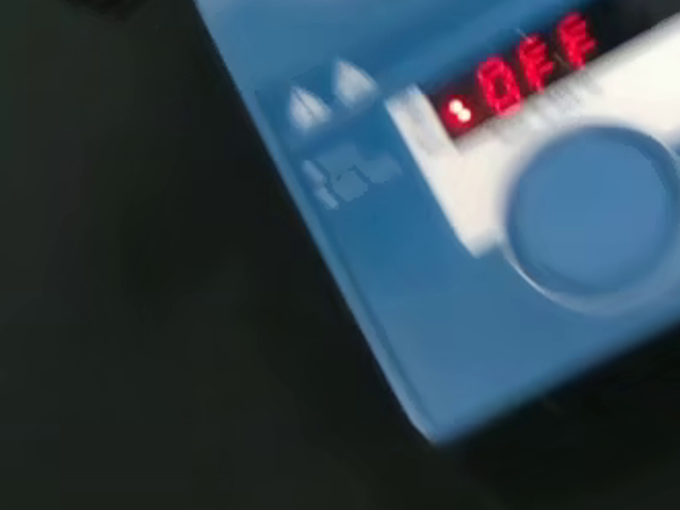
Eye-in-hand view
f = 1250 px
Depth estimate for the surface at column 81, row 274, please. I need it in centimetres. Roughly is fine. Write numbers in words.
Thirty-nine centimetres
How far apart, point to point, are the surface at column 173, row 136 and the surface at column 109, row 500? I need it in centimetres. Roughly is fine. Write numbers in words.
Twelve centimetres
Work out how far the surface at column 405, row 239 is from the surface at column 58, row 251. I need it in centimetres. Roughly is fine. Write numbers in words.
Fourteen centimetres
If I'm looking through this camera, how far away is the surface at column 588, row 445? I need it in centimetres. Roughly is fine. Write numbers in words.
Thirty-two centimetres
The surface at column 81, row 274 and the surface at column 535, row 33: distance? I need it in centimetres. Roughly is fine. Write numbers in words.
Sixteen centimetres
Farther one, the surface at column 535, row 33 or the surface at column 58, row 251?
The surface at column 58, row 251
